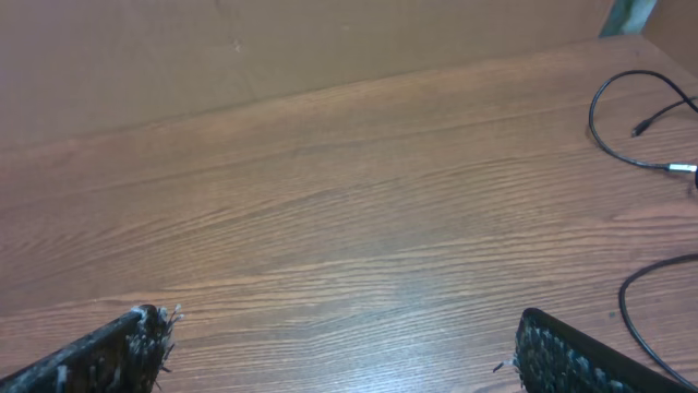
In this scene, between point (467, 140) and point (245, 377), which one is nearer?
point (245, 377)

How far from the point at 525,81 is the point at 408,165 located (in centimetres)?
28.1

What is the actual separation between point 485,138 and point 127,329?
55.4cm

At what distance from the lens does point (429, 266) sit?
0.433 metres

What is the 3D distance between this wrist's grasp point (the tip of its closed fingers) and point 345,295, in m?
0.342

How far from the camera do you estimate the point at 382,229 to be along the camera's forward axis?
1.558ft

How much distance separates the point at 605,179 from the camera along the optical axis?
0.472 meters

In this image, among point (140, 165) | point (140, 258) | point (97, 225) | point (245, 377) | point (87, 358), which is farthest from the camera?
point (140, 165)

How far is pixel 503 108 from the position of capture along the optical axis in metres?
0.584

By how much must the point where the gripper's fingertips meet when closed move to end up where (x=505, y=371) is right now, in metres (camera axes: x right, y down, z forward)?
(0.161, 0.143, 0.258)

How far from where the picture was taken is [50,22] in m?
0.553

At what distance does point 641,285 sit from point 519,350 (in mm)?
404

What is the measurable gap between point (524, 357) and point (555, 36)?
74.1 centimetres

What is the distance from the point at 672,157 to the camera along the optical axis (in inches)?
18.81

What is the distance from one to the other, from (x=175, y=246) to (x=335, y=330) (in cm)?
27.0

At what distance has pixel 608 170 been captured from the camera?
0.480m

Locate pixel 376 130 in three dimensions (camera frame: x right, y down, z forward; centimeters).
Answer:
(5.2, -10.8, 59.5)

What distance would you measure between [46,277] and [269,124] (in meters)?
0.409

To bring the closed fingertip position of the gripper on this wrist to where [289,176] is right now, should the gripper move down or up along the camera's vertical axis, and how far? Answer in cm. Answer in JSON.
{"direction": "up", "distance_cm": 6.4}

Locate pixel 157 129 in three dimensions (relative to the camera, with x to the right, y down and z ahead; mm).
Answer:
(-368, -128, 688)

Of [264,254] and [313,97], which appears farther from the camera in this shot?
[313,97]

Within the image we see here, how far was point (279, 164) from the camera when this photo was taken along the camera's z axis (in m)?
0.581

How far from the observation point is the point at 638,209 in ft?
1.439

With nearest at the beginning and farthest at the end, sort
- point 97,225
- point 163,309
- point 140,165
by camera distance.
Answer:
1. point 163,309
2. point 97,225
3. point 140,165

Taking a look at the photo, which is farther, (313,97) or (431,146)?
(313,97)

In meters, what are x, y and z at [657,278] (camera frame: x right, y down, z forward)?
(0.342, 0.092, 0.385)

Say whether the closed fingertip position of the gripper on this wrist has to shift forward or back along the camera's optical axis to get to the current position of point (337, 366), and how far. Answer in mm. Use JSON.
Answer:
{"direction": "forward", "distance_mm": 284}
